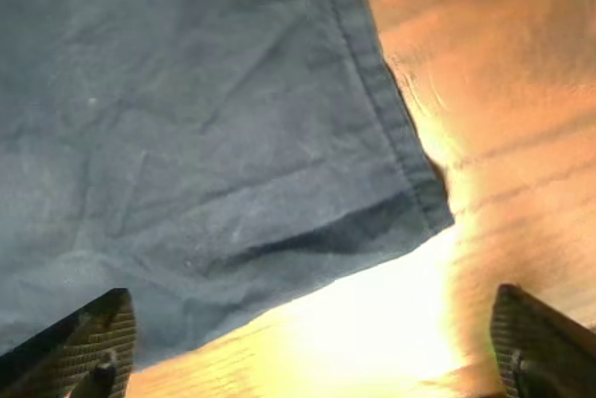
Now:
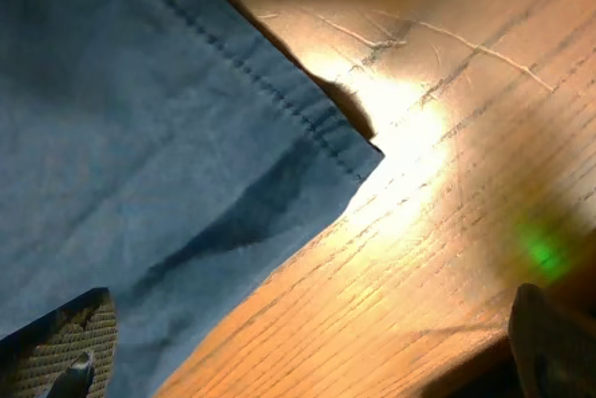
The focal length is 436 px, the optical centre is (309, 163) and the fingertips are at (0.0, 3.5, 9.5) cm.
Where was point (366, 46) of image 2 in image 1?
[464, 154]
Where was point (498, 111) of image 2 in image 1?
[527, 231]
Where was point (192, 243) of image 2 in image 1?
[291, 239]
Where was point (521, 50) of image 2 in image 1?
[555, 196]
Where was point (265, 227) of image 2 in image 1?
[355, 245]
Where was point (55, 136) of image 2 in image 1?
[237, 132]
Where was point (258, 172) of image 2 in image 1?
[361, 205]
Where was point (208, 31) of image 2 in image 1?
[377, 103]
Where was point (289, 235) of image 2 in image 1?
[372, 256]
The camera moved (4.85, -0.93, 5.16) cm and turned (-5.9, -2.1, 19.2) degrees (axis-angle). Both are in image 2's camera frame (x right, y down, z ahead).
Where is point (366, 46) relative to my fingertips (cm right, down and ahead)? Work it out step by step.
Match in image 1: (464, 154)
Lens distortion: small
With the camera's turn undone = (464, 154) rotated by (5.9, 2.1, -19.2) degrees = (465, 54)
Shift in x = 465 − 366 = 99 px
Pixels from centre = 465 − 309 = 156 px
Depth = (focal length × move right − pixels from centre × move ahead) ÷ shift = (436 × 4.85 − 156 × 5.16) ÷ 99 = (2114.6 − 804.96) ÷ 99 = 1309.64 ÷ 99 = 13.2 cm
Right of the camera = (x − centre x) × depth ÷ focal length = (366 − 309) × 13.2 ÷ 436 = 1.7 cm
Down from the camera = (y − centre y) × depth ÷ focal length = (46 − 163) × 13.2 ÷ 436 = -3.5 cm
From the fingertips = (right, down, depth) − fingertips = (1.7, -3.5, 13.2) − (0.0, 3.5, 9.5) = (1.7, -7.0, 3.7) cm
Between the fingers? no
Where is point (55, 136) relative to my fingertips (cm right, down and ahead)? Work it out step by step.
Match in image 1: (237, 132)
Lens distortion: small
With the camera's turn undone = (237, 132) rotated by (5.9, 2.1, -19.2) degrees = (239, 111)
Shift in x = 239 − 55 = 184 px
Pixels from centre = 239 − 309 = -70 px
Depth = (focal length × move right − pixels from centre × move ahead) ÷ shift = (436 × 4.85 − (-70) × 5.16) ÷ 184 = (2114.6 − (-361.2)) ÷ 184 = 2475.8 ÷ 184 = 13.5 cm
Right of the camera = (x − centre x) × depth ÷ focal length = (55 − 309) × 13.5 ÷ 436 = -7.9 cm
Down from the camera = (y − centre y) × depth ÷ focal length = (136 − 163) × 13.5 ÷ 436 = -0.8 cm
From the fingertips = (right, down, depth) − fingertips = (-7.9, -0.8, 13.5) − (0.0, 3.5, 9.5) = (-7.9, -4.3, 4.0) cm
Between the fingers? no
